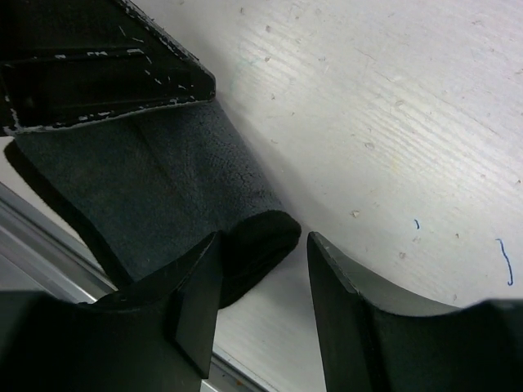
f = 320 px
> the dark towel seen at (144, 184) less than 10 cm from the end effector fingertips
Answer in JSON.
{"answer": true}
